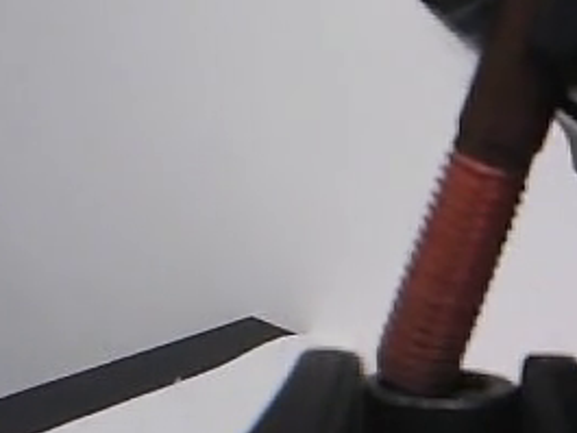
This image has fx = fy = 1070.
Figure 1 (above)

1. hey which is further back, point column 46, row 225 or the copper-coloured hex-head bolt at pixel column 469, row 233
point column 46, row 225
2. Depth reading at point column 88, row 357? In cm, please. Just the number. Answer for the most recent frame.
114.1
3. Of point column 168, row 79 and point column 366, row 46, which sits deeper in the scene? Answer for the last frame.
point column 168, row 79
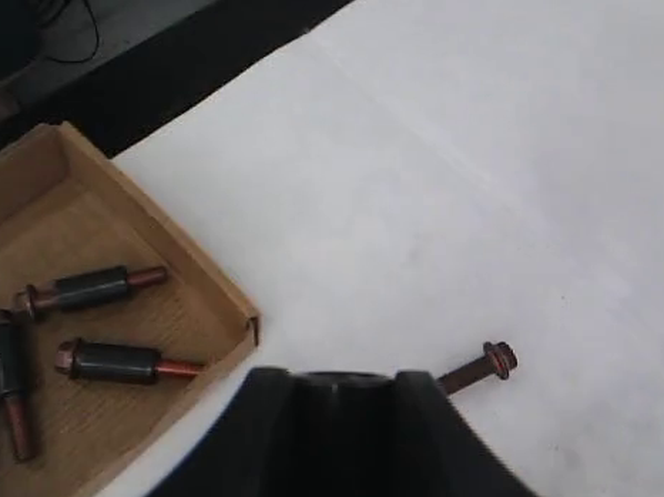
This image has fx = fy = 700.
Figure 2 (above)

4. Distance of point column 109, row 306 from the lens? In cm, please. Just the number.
36.8
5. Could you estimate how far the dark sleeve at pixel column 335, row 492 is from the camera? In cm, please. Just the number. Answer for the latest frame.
10.9
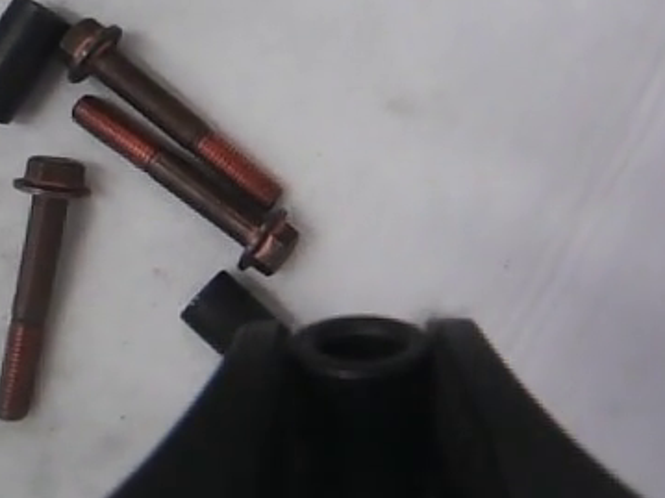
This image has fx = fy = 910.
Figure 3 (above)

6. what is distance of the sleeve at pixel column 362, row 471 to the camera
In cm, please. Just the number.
10.7
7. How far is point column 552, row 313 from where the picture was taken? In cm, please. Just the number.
26.4
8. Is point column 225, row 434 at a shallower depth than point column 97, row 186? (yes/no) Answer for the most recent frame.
yes
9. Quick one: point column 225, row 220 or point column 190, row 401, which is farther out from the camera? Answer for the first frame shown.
point column 225, row 220
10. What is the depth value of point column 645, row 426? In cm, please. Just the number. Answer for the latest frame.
26.5
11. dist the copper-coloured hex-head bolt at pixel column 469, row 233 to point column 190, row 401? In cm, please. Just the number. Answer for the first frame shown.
71.6
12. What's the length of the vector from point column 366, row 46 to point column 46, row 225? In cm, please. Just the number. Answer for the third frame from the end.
43.1
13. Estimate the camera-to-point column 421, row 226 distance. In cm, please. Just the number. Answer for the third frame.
26.3
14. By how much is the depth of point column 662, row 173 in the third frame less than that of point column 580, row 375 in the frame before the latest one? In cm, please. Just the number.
10.5
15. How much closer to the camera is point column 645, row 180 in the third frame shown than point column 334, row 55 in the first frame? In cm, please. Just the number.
65.0
